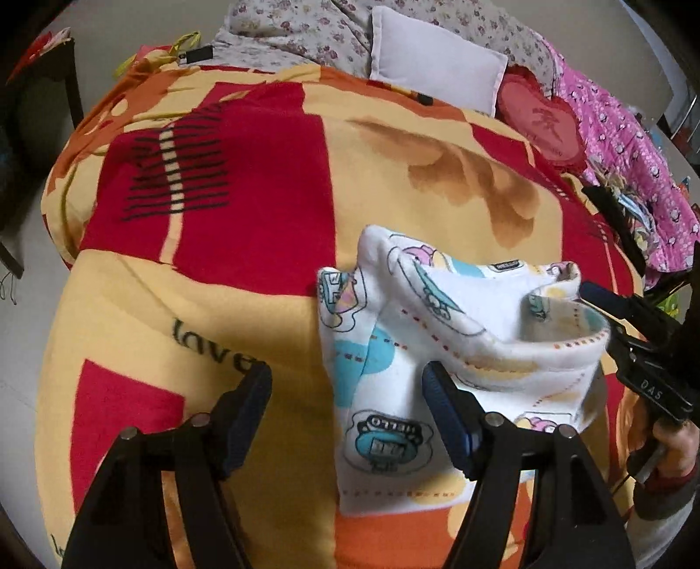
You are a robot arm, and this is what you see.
Give me the depth of the red heart cushion at column 543, row 117.
Options: 273.4 centimetres | 52.5 centimetres | 91.0 centimetres | 157.7 centimetres
Answer:
52.5 centimetres
Give me the depth of the spot at pixel column 264, row 354.
Options: 8.8 centimetres | 24.6 centimetres | 5.2 centimetres | 14.7 centimetres
Answer:
14.7 centimetres
Give me the depth of the small white garment at column 406, row 358.
Options: 8.3 centimetres | 17.2 centimetres | 24.7 centimetres | 11.9 centimetres
Answer:
11.9 centimetres
